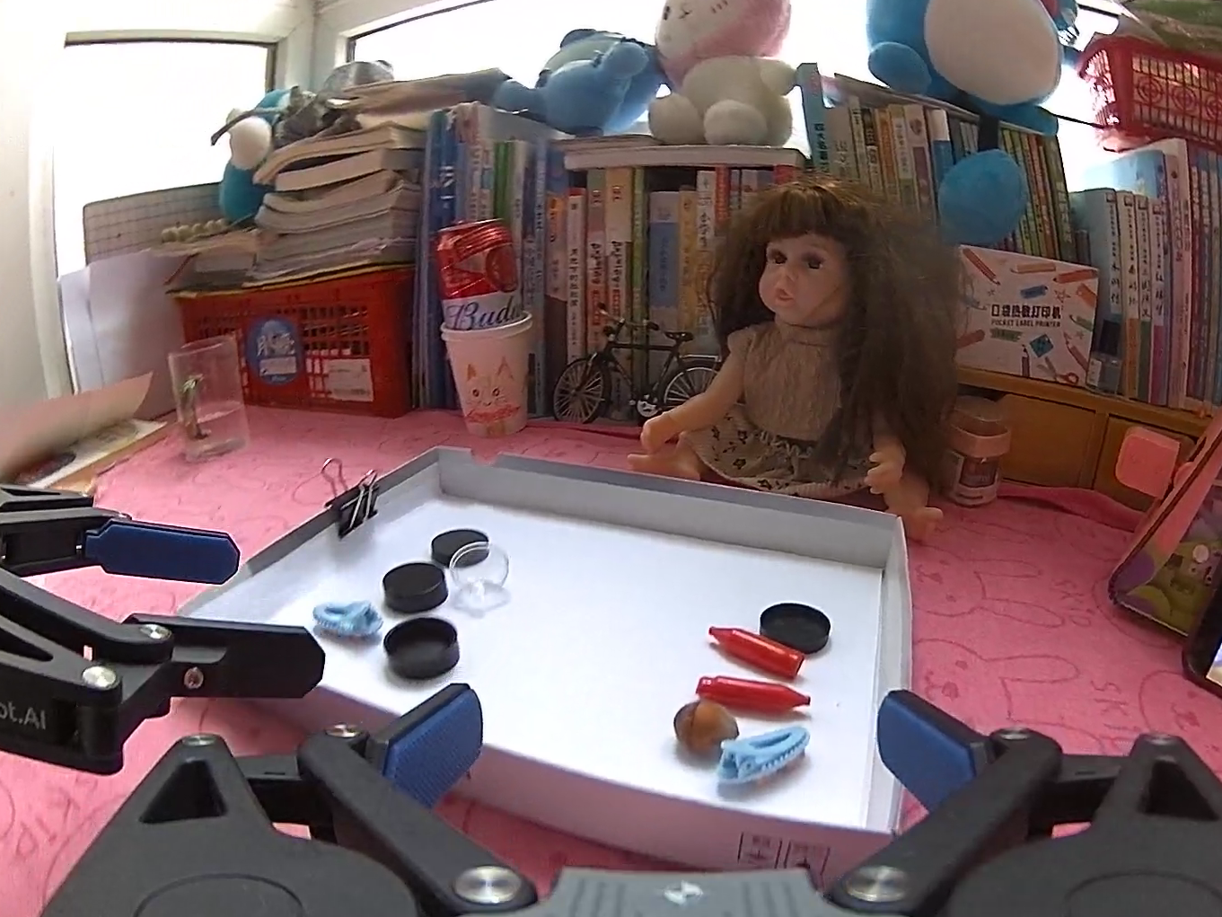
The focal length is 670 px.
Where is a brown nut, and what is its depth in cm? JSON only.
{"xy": [706, 726], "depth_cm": 23.6}
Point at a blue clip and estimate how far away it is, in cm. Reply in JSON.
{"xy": [767, 755], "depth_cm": 22.7}
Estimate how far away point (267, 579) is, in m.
0.290
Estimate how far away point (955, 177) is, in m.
0.441
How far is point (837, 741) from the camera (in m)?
0.248
